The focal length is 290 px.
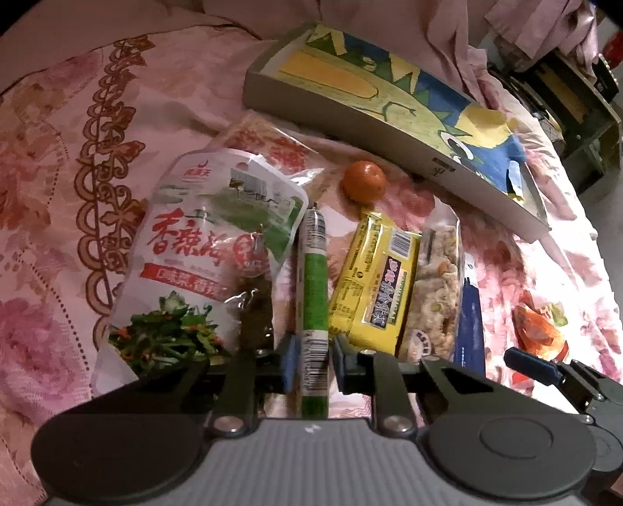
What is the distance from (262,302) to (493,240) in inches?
10.33

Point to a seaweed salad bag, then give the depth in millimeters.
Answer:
[195, 253], 130 millimeters

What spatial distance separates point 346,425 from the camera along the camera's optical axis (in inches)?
2.38

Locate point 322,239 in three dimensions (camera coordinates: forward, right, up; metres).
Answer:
(0.174, 0.006, 0.019)

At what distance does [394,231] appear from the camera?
0.688 ft

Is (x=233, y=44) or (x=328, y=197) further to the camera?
(x=233, y=44)

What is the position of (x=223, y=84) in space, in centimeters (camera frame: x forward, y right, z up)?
(21.6, -8.2, 17.1)

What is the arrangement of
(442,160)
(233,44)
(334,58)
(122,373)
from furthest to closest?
1. (334,58)
2. (233,44)
3. (442,160)
4. (122,373)

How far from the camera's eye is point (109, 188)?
145 millimetres

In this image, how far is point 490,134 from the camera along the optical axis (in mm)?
366

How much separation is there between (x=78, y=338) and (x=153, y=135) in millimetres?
142

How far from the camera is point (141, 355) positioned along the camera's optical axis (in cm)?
11.7

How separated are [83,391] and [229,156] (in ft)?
0.513

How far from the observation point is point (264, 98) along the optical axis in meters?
0.209

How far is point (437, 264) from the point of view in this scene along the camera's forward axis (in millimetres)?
181

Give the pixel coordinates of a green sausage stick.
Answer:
(314, 280)

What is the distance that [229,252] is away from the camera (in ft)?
0.449

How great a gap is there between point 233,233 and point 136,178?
85 mm

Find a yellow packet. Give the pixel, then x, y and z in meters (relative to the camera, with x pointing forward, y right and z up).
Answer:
[374, 280], at (0.189, 0.040, -0.006)

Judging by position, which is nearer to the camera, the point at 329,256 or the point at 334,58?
the point at 329,256
